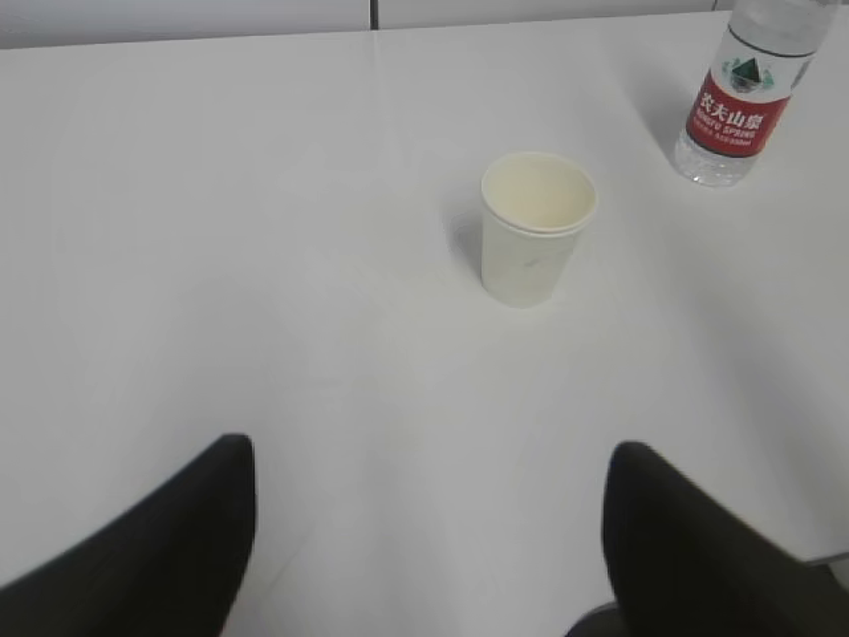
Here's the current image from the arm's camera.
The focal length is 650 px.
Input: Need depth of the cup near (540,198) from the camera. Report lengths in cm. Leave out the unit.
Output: 42.4
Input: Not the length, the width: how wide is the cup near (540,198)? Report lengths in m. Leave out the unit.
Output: 0.060
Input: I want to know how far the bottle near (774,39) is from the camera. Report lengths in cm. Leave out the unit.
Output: 43.1
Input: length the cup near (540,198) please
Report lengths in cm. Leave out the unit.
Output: 9.8
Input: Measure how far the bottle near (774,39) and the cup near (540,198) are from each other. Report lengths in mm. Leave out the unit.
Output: 186
